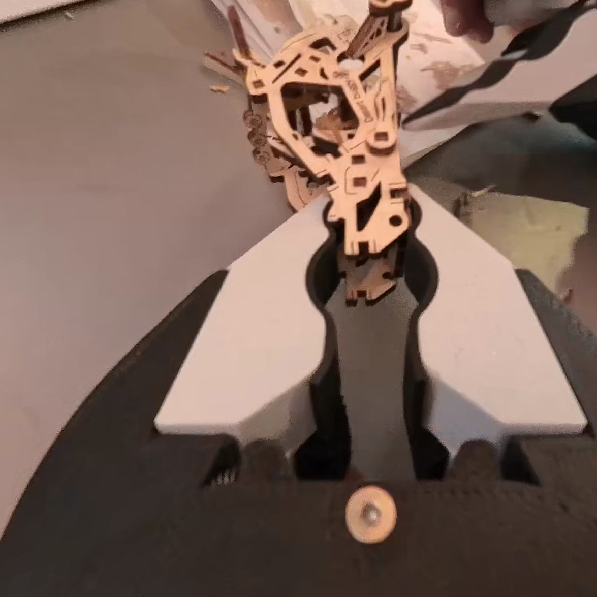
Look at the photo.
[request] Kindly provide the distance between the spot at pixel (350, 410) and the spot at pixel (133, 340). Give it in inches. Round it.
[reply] ~4 in.
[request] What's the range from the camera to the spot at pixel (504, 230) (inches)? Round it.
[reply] ~10 in.
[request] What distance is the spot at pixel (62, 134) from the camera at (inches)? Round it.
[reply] ~7 in.
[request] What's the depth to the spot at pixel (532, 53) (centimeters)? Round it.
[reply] ~13 cm.
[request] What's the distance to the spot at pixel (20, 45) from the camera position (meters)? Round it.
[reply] ~0.19 m.
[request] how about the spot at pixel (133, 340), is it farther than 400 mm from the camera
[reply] No.
